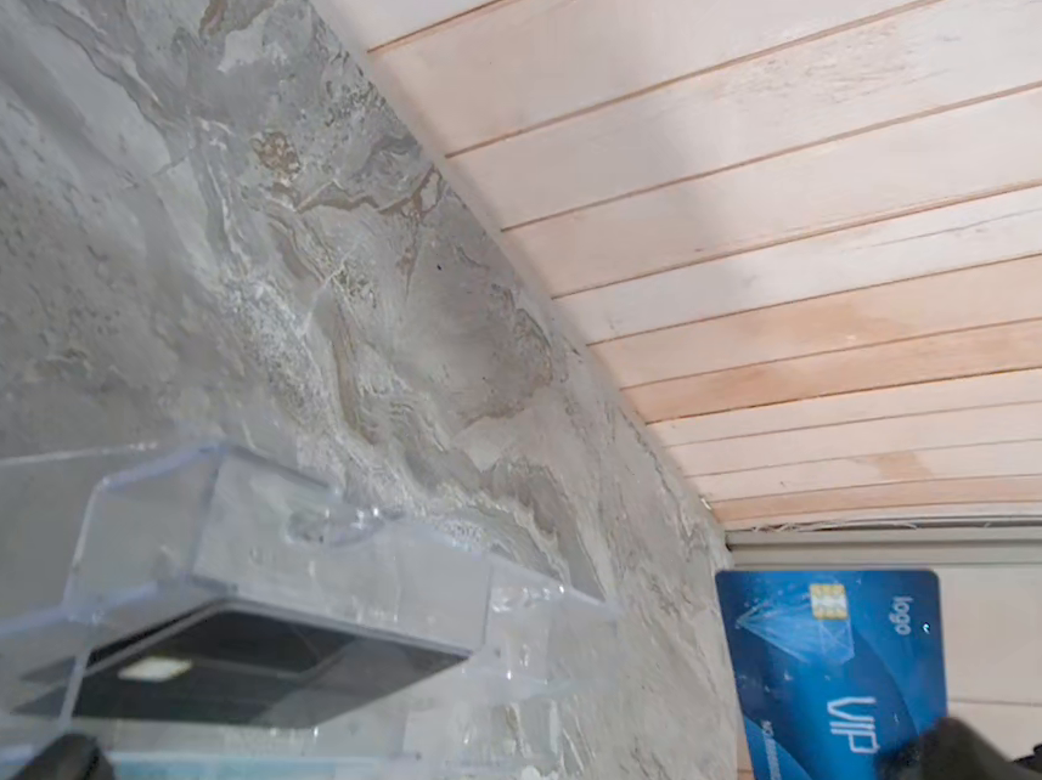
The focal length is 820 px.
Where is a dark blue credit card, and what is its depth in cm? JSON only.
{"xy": [834, 640], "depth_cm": 21.7}
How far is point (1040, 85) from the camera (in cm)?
40.0
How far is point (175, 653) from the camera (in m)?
0.150
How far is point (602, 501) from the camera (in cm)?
55.3
